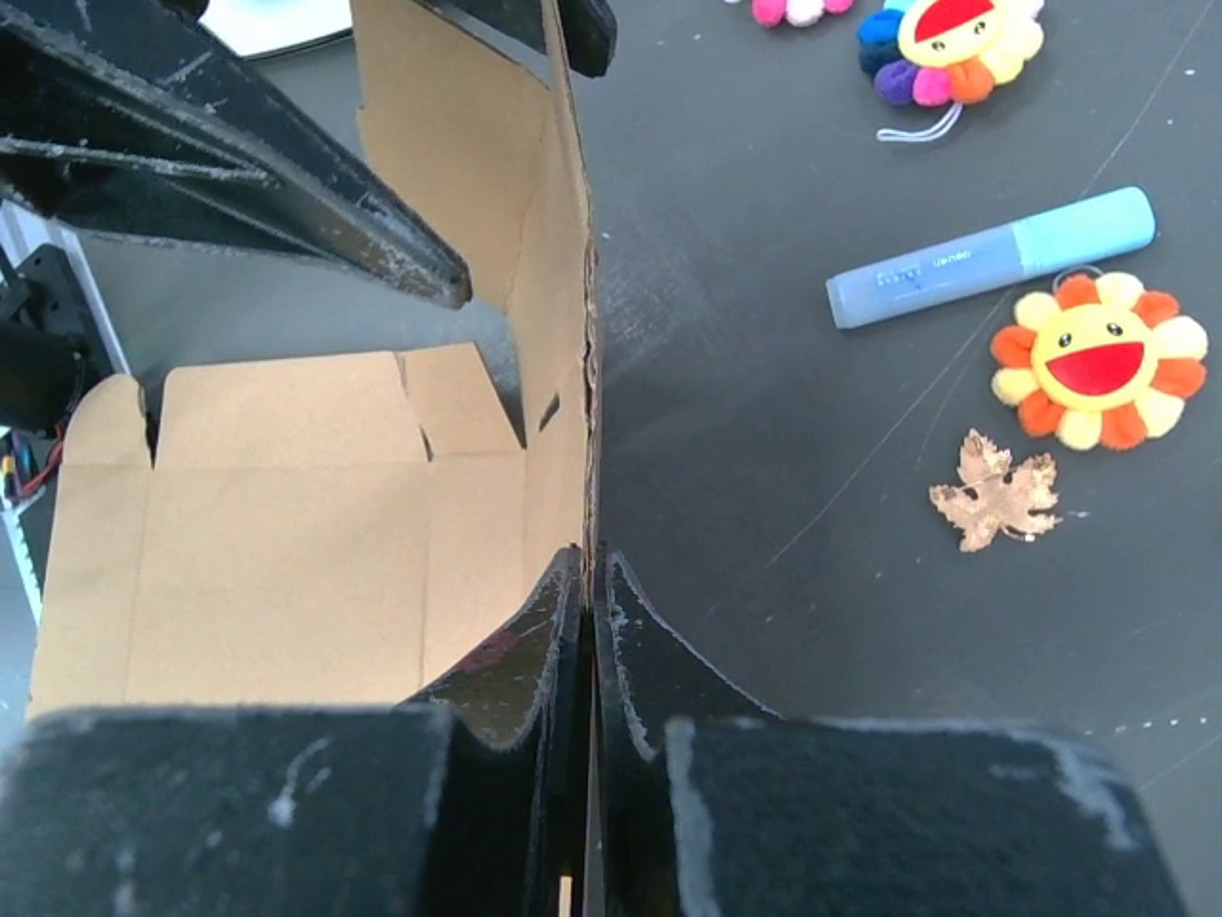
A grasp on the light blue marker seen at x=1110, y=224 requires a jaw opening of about 2.3 cm.
